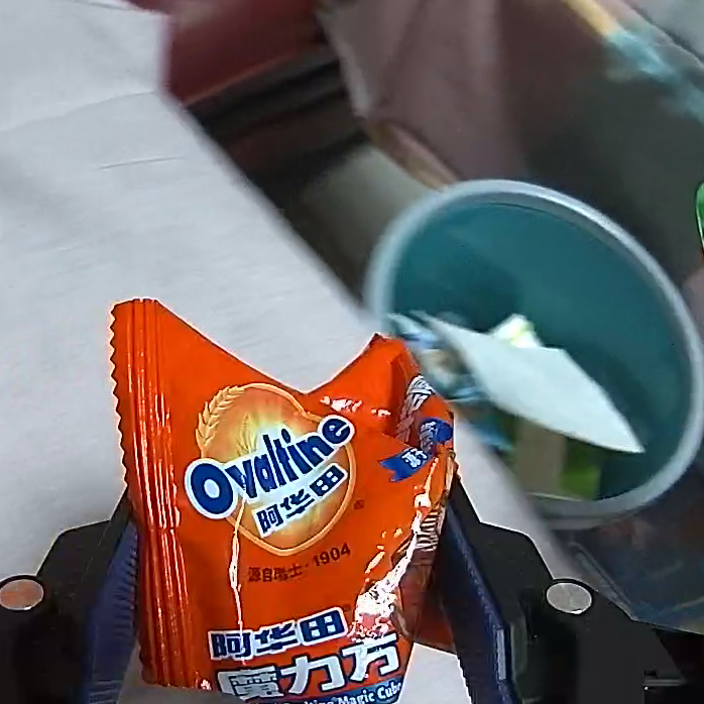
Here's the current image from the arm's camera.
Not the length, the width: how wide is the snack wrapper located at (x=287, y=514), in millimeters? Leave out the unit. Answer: 50
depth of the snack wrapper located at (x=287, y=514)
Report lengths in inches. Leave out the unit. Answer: 3.7
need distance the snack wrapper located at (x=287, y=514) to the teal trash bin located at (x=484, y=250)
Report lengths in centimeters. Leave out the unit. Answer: 38.3
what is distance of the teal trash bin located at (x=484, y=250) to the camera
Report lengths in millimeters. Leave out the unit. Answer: 439
